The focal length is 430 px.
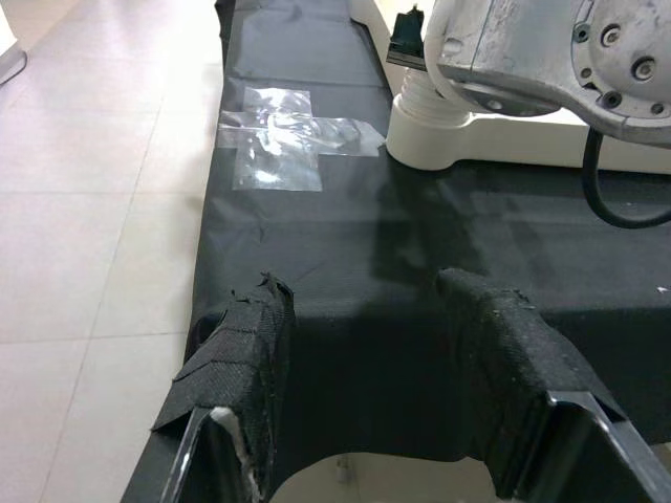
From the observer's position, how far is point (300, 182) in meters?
0.30

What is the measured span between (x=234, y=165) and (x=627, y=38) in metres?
0.24

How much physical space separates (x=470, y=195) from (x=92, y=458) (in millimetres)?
801

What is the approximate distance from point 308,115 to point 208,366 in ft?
1.10

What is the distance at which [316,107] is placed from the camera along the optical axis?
0.39m

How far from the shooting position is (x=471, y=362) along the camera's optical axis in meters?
0.08

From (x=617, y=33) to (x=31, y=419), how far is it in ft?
3.25

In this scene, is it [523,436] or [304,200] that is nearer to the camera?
[523,436]

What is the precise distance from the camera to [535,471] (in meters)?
0.07

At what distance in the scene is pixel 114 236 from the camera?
3.574 ft

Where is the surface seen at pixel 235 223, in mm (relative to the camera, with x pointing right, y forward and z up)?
(-64, 263, 17)

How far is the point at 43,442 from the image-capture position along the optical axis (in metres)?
0.76

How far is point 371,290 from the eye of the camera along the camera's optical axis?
0.24 metres

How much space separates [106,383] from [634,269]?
90.0 centimetres

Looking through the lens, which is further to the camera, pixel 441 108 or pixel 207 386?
pixel 441 108

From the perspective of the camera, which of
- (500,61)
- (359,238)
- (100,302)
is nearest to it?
(500,61)

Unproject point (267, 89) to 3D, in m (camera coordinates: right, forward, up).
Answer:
(-0.068, 0.401, 0.153)

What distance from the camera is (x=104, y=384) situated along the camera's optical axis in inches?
33.09

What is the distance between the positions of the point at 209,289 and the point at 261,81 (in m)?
0.26

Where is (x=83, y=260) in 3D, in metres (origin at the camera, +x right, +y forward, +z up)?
(-0.618, 1.024, -0.021)

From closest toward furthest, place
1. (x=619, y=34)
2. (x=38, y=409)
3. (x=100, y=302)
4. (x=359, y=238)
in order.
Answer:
(x=619, y=34) < (x=359, y=238) < (x=38, y=409) < (x=100, y=302)

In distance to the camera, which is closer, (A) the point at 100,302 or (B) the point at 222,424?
(B) the point at 222,424

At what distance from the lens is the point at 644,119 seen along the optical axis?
0.15m
